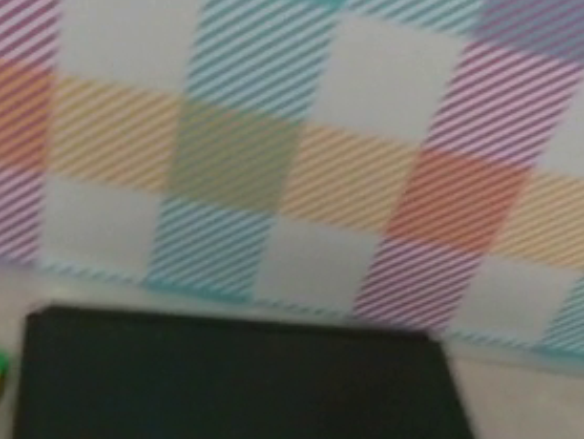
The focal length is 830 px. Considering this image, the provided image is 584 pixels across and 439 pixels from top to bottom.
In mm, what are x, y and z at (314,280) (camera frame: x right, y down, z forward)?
(18, 51, 683)

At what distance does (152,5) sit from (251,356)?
0.768 feet

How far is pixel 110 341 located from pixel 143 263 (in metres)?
0.153

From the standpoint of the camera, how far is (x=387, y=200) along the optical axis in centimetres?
63.4

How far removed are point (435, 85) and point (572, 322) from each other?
282 millimetres

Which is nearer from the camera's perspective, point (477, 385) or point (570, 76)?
point (570, 76)

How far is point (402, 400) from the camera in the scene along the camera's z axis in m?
0.545

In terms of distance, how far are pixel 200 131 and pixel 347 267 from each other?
0.572 feet

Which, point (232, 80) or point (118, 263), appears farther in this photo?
point (118, 263)

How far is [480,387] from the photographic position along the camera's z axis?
669 mm

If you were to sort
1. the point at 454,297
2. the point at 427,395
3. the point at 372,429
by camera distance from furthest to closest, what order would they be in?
the point at 454,297, the point at 427,395, the point at 372,429

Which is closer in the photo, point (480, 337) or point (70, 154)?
point (70, 154)

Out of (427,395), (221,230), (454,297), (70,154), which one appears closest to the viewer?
(427,395)

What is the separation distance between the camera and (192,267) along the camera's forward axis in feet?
2.195

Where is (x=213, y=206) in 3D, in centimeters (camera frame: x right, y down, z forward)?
(-6.0, -0.9, 63.2)

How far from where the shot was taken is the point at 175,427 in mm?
481

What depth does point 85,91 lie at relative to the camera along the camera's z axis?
1.850ft

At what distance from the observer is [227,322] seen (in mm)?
556

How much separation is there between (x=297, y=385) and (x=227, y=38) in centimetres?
23.0

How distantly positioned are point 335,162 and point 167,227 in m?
0.141

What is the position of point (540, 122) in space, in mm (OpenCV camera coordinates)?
(177, -68, 594)

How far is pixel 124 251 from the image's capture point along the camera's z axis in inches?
25.77

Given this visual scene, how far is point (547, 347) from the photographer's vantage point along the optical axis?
748mm
